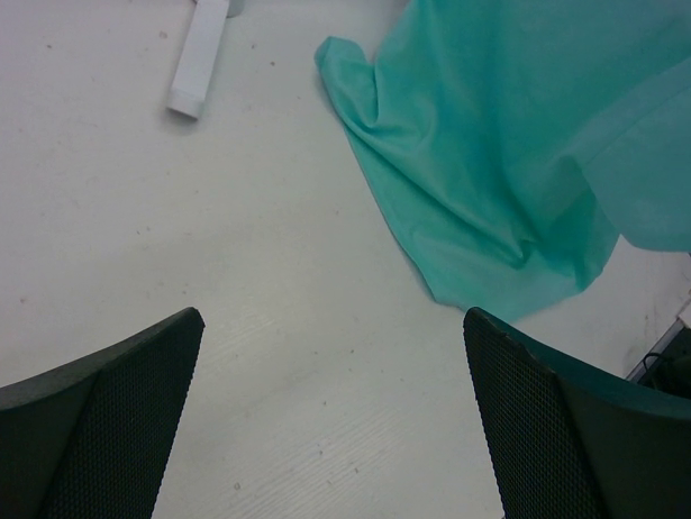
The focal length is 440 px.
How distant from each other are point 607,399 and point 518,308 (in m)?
0.409

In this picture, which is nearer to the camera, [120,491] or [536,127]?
[120,491]

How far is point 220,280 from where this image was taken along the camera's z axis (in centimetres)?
35.4

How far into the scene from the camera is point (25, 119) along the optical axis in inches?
13.38

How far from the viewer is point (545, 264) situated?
1.555ft

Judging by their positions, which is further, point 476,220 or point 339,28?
point 339,28

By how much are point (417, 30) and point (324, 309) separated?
35.9 centimetres

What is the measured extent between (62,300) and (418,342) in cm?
28.9

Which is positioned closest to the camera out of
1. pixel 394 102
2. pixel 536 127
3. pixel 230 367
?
pixel 230 367

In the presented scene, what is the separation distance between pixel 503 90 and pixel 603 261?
0.718 ft

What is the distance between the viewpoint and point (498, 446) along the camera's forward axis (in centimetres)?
11.7

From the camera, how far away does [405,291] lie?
1.395ft

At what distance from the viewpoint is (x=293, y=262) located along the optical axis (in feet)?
1.272

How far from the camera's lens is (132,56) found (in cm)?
40.3

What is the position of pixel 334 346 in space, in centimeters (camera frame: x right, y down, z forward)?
(-0.9, 7.4, 37.2)

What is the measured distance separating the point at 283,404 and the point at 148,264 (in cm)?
14.9

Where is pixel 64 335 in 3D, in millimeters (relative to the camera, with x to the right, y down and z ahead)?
(-189, 51, 294)

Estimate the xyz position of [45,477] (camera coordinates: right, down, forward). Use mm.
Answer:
(-50, 37, 73)

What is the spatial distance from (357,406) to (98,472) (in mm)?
289

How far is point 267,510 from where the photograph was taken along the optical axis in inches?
11.88

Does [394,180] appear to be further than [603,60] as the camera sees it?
Yes

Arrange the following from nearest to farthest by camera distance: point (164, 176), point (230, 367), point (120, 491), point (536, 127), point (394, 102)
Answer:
point (120, 491)
point (230, 367)
point (164, 176)
point (536, 127)
point (394, 102)

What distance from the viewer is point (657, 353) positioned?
537 mm
